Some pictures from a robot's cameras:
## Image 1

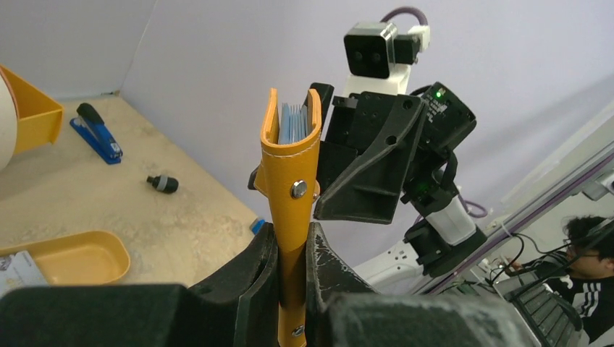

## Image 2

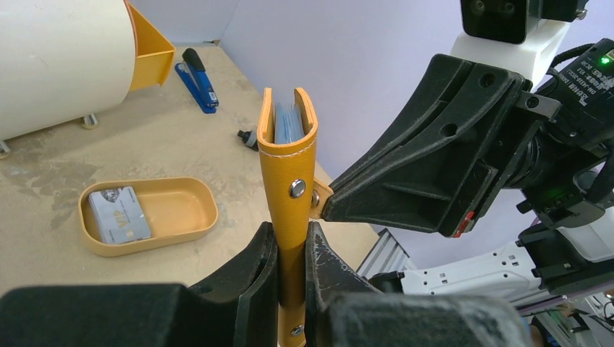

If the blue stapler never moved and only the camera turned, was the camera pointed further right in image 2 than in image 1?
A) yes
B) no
B) no
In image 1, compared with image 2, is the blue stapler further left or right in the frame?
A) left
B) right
A) left
